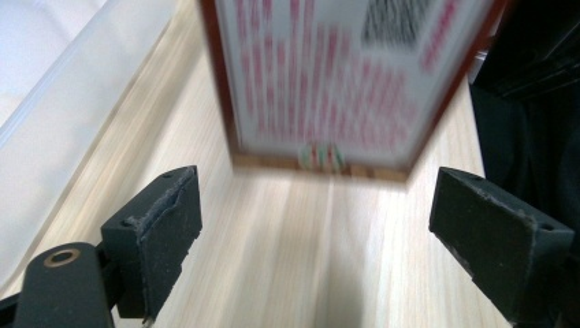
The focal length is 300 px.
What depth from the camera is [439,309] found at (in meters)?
0.130

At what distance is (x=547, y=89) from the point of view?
0.280 metres

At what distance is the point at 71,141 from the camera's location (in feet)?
0.440

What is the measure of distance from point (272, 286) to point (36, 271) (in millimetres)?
90

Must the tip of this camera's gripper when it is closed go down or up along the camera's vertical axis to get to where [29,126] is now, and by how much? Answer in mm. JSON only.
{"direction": "up", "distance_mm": 21}

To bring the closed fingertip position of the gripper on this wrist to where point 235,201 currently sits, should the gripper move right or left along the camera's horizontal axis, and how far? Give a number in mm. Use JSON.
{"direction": "left", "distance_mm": 36}

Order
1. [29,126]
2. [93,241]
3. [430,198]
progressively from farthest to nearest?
[430,198] → [93,241] → [29,126]

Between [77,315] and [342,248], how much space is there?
112 mm

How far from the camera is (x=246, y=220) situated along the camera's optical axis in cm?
14.3

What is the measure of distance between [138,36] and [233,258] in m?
0.134

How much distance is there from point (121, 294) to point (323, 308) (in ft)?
0.284

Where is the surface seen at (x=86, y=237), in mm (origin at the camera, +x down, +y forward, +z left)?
(33, 132, 91)

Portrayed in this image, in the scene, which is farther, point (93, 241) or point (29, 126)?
point (93, 241)

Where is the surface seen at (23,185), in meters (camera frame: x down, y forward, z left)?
(0.008, 0.114, 0.103)

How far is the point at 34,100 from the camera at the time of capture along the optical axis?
107 millimetres

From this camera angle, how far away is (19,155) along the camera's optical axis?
10.7 centimetres

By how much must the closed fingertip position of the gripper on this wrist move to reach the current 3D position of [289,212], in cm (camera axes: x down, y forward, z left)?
(1.6, 3.4, 1.0)

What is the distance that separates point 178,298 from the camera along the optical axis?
0.123 metres

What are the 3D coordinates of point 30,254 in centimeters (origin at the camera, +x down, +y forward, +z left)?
(3.9, 12.6, 11.1)

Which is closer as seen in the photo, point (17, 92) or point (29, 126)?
point (29, 126)

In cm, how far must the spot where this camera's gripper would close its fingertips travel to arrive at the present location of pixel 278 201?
4.1

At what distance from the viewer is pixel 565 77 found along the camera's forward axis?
268 millimetres

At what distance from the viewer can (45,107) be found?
0.113 metres

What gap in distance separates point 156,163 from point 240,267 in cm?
7.0

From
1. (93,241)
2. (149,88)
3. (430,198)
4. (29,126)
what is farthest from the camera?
(149,88)

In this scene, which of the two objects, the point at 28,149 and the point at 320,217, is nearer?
the point at 28,149
